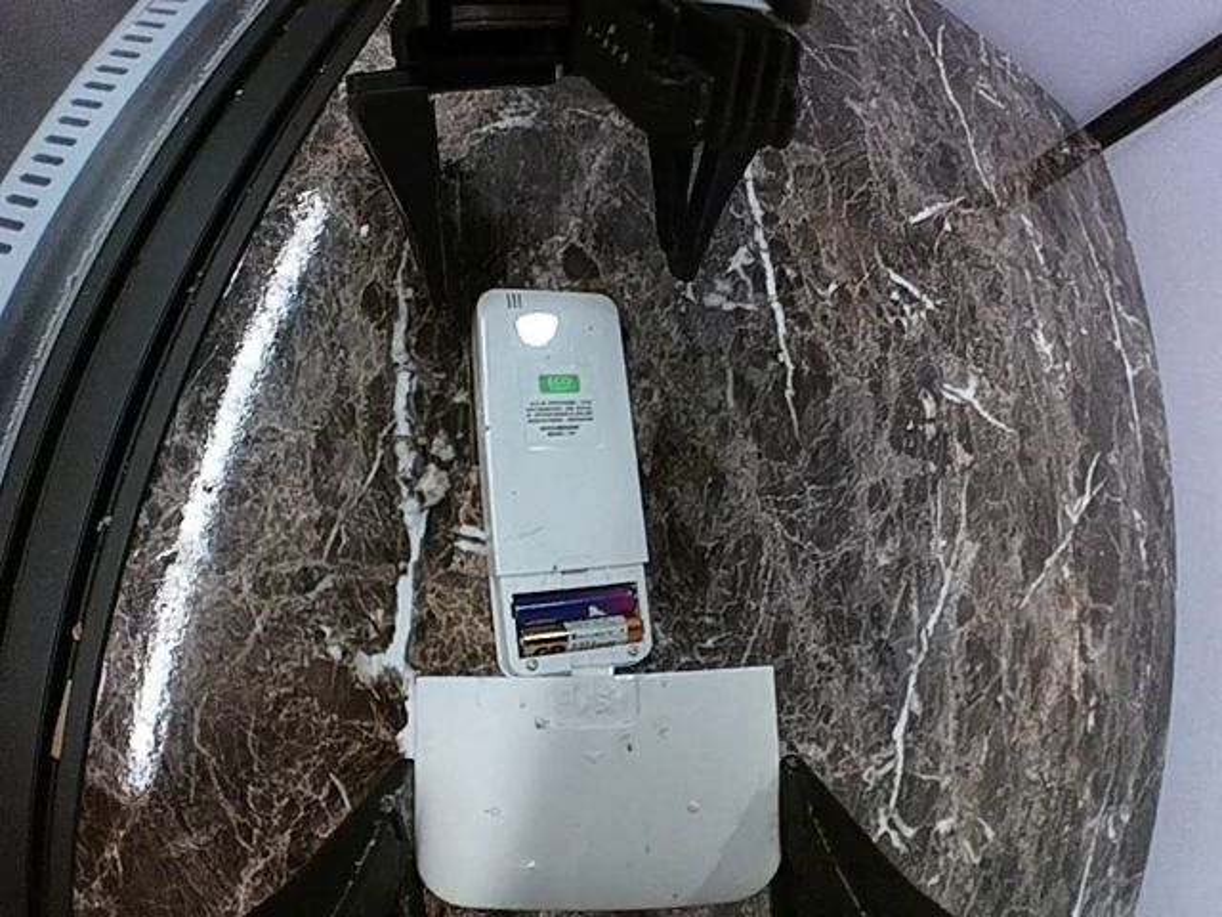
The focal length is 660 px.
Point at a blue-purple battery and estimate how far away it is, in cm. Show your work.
Position in the image: (600, 600)
Endpoints: (514, 610), (636, 599)
Size in the image = √((636 - 514)² + (610 - 599)²) = 122 px
Physical size ≈ 4.3 cm
Depth = focal length · physical size / size in the image = 660 · 4.3 / 122 = 23.3 cm
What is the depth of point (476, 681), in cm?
9.1
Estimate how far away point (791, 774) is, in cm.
8.4
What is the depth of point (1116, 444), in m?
0.400
